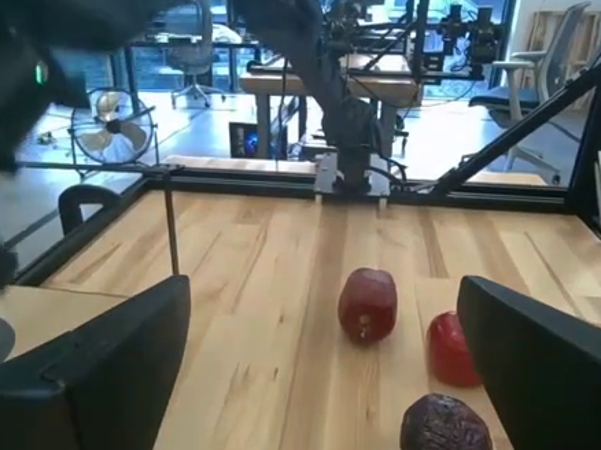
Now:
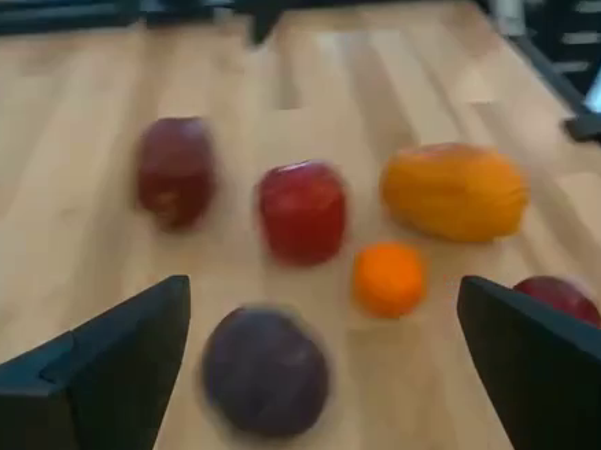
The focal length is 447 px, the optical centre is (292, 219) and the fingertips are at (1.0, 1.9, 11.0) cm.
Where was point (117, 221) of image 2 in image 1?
[317, 332]
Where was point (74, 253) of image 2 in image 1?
[289, 348]
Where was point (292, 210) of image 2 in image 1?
[461, 342]
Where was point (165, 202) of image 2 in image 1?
[364, 322]
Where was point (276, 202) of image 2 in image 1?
[445, 335]
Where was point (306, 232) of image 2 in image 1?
[466, 361]
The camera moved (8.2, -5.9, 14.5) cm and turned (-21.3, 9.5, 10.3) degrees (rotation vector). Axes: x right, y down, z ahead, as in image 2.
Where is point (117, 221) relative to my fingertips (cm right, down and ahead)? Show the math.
Match in image 1: (317, 332)
Lens distortion: small
With the camera's turn undone = (317, 332) rotated by (21.3, -9.5, -10.3) degrees = (247, 164)
Shift in x = 247 - 117 = 130 px
Pixels from centre = 247 - 292 = -45 px
Depth = (focal length × move right - pixels from centre × move ahead) / shift = (447 × 8.2 - (-45) × 14.5) / 130 = (3665.4 - (-652.5)) / 130 = 4317.9 / 130 = 33.2 cm
Right of the camera = (x - centre x) × depth / focal length = (117 - 292) × 33.2 / 447 = -13.0 cm
Down from the camera = (y - centre y) × depth / focal length = (221 - 219) × 33.2 / 447 = 0.1 cm
Offset = (right, down, depth) - fingertips = (-13.0, 0.1, 33.2) - (1.0, 1.9, 11.0) = (-14.0, -1.8, 22.2) cm
Is that point where the fingertips would close? no
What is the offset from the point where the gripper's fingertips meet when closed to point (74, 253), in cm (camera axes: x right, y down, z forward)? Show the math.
Match in image 1: (289, 348)
Lens distortion: small
With the camera's turn undone = (289, 348) rotated by (21.3, -9.5, -10.3) degrees = (223, 184)
Shift in x = 223 - 74 = 149 px
Pixels from centre = 223 - 292 = -69 px
Depth = (focal length × move right - pixels from centre × move ahead) / shift = (447 × 8.2 - (-69) × 14.5) / 149 = (3665.4 - (-1000.5)) / 149 = 4665.9 / 149 = 31.3 cm
Right of the camera = (x - centre x) × depth / focal length = (74 - 292) × 31.3 / 447 = -15.3 cm
Down from the camera = (y - centre y) × depth / focal length = (253 - 219) × 31.3 / 447 = 2.4 cm
Offset = (right, down, depth) - fingertips = (-15.3, 2.4, 31.3) - (1.0, 1.9, 11.0) = (-16.3, 0.5, 20.3) cm
Is that point where the fingertips would close? no
